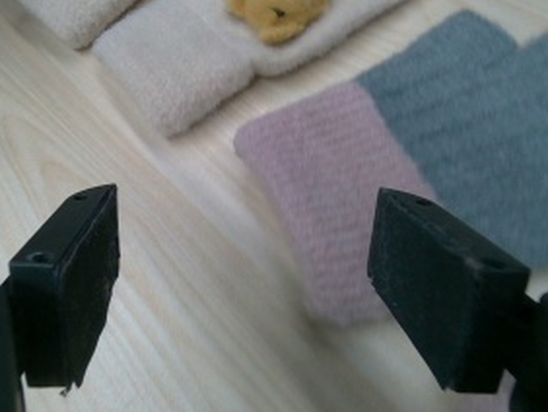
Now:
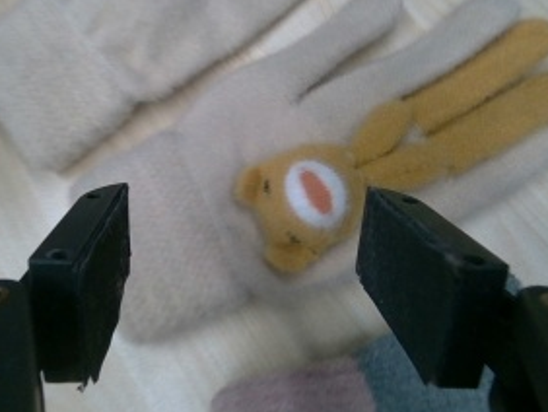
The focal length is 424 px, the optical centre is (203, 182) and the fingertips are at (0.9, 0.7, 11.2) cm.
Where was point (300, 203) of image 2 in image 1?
out of view
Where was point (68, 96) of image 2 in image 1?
out of view
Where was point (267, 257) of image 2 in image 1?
[261, 38]
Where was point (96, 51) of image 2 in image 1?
out of view
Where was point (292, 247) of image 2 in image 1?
[279, 22]
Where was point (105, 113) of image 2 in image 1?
out of view
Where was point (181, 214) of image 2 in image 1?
[186, 31]
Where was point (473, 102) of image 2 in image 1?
out of view
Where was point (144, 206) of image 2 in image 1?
[156, 33]
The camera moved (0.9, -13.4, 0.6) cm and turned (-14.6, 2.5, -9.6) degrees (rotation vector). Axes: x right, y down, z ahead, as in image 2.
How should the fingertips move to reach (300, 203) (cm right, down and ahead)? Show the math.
In image 1: out of view, so can't triangulate
Depth ≈ 14.6 cm
Right of the camera = (x - centre x) × depth / focal length = (300 - 203) × 14.6 / 424 = 3.3 cm
Down from the camera = (y - centre y) × depth / focal length = (203 - 182) × 14.6 / 424 = 0.7 cm
Offset = (right, down, depth) - fingertips = (3.3, 0.7, 14.6) - (0.9, 0.7, 11.2) = (2.4, 0.0, 3.4) cm
Would the fingertips close on that exact spot? no
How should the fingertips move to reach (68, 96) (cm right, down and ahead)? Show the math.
In image 1: out of view, so can't triangulate
Depth ≈ 18.4 cm
Right of the camera = (x - centre x) × depth / focal length = (68 - 203) × 18.4 / 424 = -5.9 cm
Down from the camera = (y - centre y) × depth / focal length = (96 - 182) × 18.4 / 424 = -3.7 cm
Offset = (right, down, depth) - fingertips = (-5.9, -3.7, 18.4) - (0.9, 0.7, 11.2) = (-6.8, -4.4, 7.2) cm
Would the fingertips close on that exact spot? no
